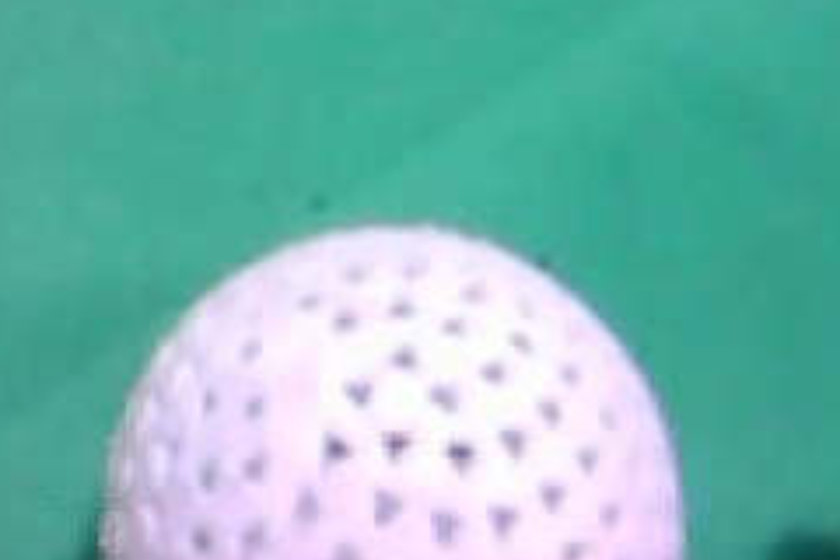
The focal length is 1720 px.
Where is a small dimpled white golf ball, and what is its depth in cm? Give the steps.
Pixel: (393, 516)
Opposite edges: (103, 533), (680, 533)
Size in pixels = 680 - 103 = 577 px
Physical size ≈ 3.9 cm
Depth = focal length * physical size / size in pixels = 1720 * 3.9 / 577 = 11.6 cm
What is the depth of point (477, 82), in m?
0.146
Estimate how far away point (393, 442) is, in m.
0.109
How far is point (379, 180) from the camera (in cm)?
14.7
